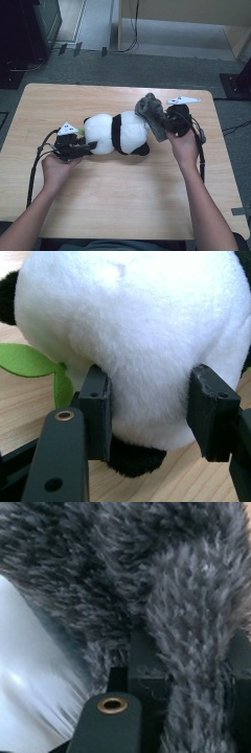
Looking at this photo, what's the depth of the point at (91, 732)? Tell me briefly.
About 0.06 m from the camera.
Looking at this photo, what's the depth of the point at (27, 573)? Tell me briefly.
About 0.10 m from the camera.
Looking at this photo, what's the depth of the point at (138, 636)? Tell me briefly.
About 0.09 m from the camera.
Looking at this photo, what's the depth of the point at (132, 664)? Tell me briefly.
About 0.08 m from the camera.
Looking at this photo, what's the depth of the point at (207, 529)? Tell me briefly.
About 0.08 m from the camera.
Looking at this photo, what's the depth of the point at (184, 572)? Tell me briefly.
About 0.08 m from the camera.
